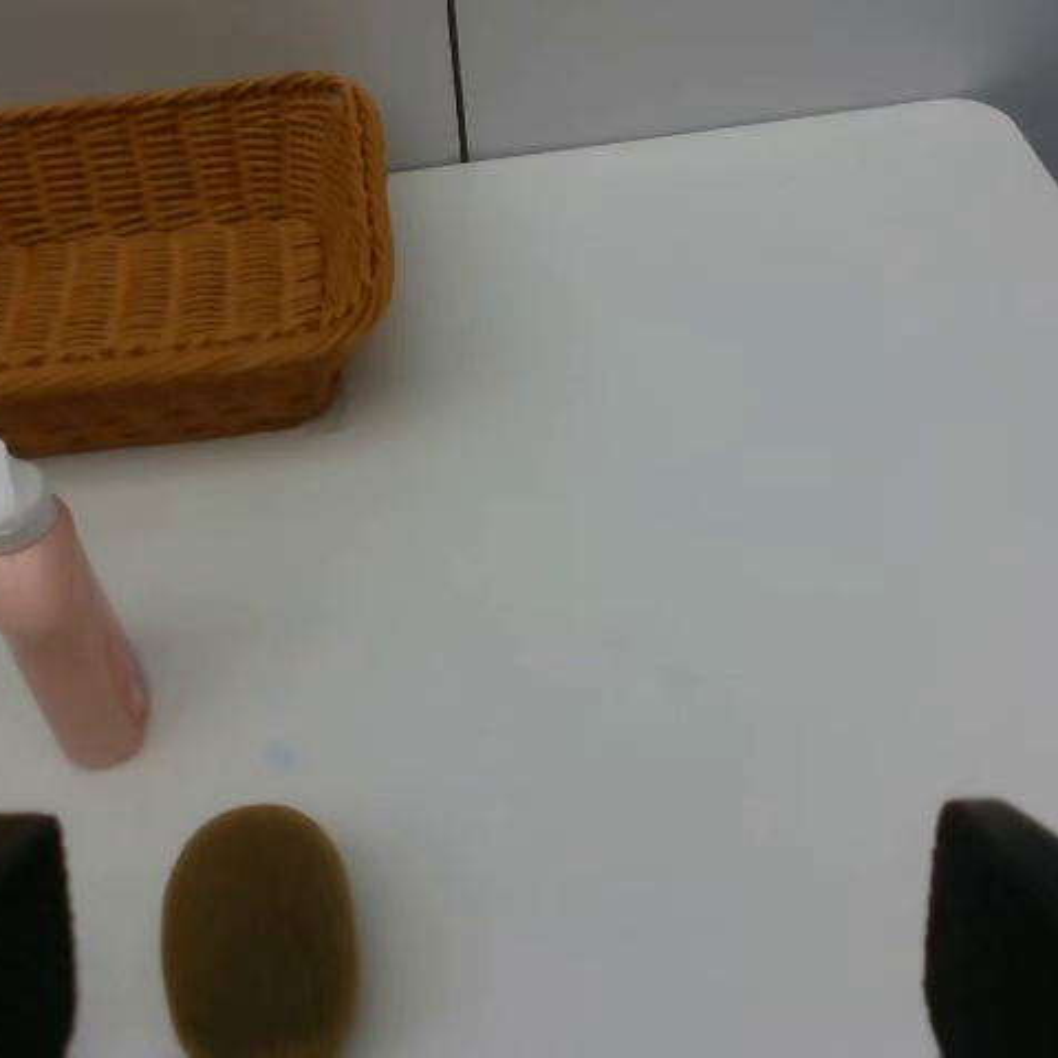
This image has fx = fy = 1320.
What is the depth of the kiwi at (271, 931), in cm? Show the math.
Real size ≈ 5.4 cm
Edges: (162, 931), (358, 931)
Size in the image = 358 - 162 = 196 px
Distance = focal length * real size / size in the image = 1320 * 5.4 / 196 = 36.4 cm
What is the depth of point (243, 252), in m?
0.622
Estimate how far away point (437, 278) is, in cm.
60.2
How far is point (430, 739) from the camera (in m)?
0.440
